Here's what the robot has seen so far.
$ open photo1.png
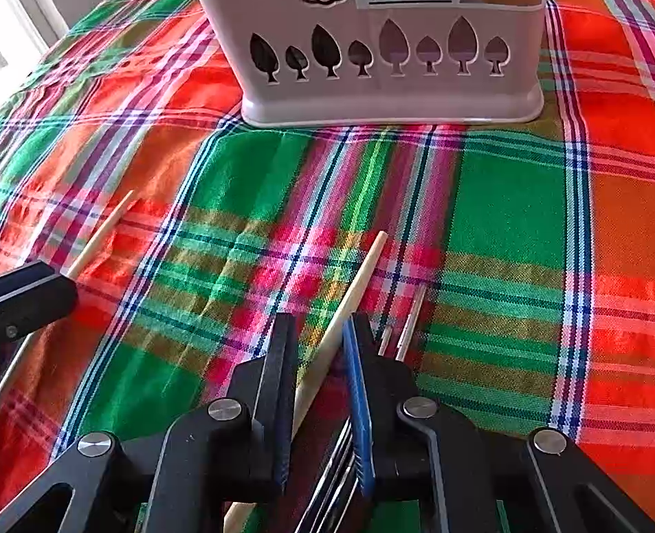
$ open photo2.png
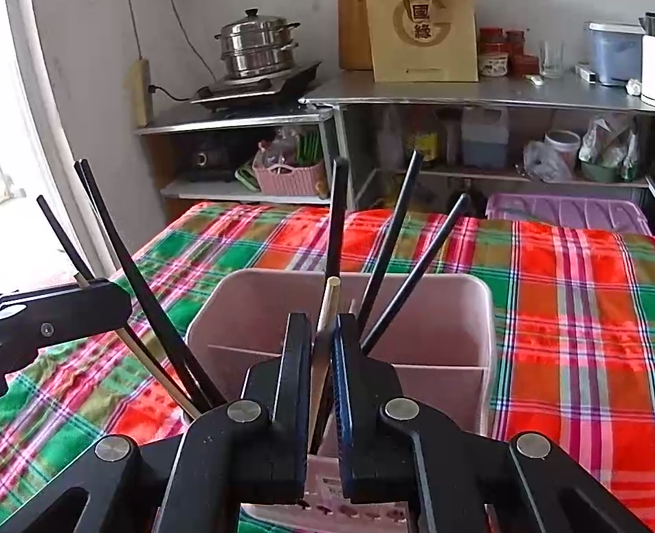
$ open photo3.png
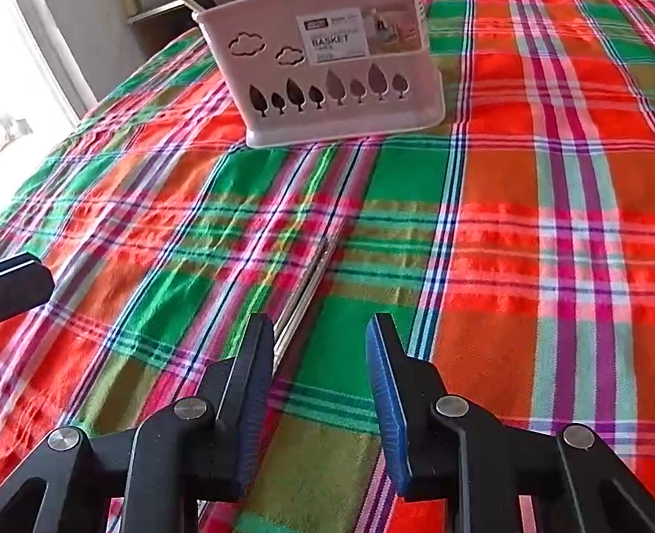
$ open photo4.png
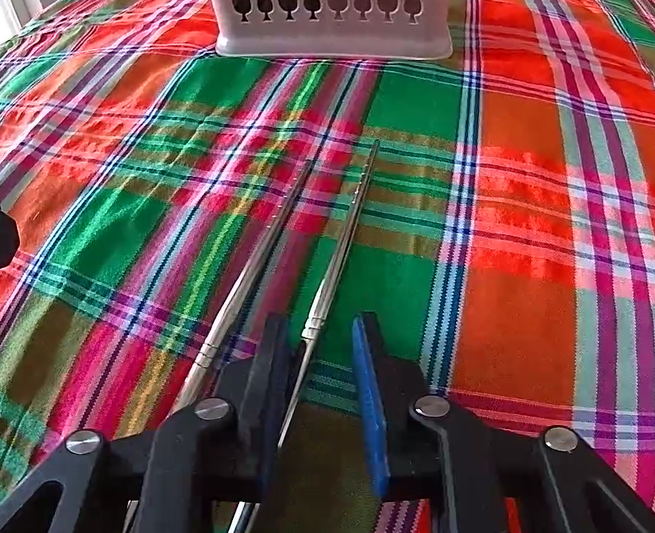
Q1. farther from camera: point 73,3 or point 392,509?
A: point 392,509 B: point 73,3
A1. B

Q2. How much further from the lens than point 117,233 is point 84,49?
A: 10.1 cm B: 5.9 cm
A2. A

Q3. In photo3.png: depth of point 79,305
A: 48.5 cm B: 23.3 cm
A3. B

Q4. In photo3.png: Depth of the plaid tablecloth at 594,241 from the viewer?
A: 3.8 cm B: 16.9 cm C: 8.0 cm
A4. B

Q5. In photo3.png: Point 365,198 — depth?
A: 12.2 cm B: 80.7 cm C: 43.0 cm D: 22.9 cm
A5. D

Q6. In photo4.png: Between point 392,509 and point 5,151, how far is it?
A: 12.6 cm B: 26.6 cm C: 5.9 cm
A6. B

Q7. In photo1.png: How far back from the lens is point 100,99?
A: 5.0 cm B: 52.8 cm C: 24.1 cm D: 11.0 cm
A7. C

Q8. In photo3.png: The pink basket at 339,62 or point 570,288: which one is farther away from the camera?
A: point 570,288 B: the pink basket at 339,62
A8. B

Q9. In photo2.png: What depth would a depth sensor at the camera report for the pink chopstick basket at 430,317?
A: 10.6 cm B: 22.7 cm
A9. B

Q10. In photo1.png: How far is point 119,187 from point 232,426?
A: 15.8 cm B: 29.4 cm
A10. A

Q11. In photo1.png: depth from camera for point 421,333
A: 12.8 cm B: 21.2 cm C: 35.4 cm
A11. A

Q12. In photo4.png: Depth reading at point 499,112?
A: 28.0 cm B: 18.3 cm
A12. B

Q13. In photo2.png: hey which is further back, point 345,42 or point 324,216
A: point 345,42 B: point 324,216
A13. A

